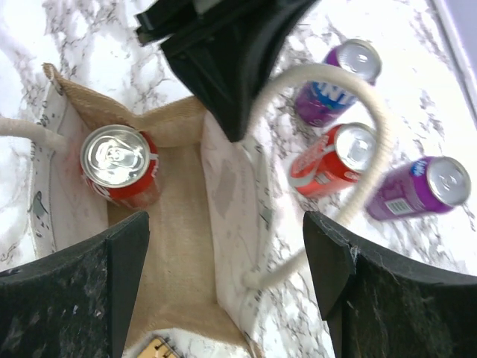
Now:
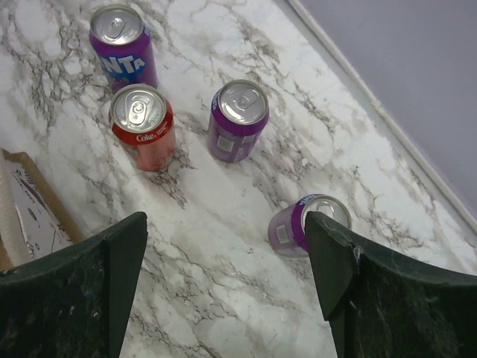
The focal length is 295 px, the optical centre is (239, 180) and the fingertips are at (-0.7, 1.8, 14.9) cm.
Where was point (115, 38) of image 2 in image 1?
[356, 71]
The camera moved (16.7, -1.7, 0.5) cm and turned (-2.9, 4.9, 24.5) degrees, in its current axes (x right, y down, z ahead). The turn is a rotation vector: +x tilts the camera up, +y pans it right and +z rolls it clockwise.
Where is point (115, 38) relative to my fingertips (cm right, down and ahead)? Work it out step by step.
Match in image 1: (356, 71)
Lens distortion: small
With the camera's turn undone = (356, 71) rotated by (2.9, -4.9, -24.5) degrees = (273, 23)
Disparity in x = 273 − 115 = 158 px
Pixels from centre = 273 − 239 = 34 px
Depth = (focal length × move right − pixels from centre × move ahead) ÷ disparity = (295 × 16.7 − 34 × 0.5) ÷ 158 = (4926.5 − 17) ÷ 158 = 4909.5 ÷ 158 = 31.1 cm
Right of the camera ≈ -13.3 cm
Down from the camera ≈ -15.2 cm
Offset = (right, down, depth) − fingertips = (-13.3, -15.2, 31.1) − (-0.7, 1.8, 14.9) = (-12.6, -17.0, 16.2) cm
If I closed now, would that point be between the fingertips? no
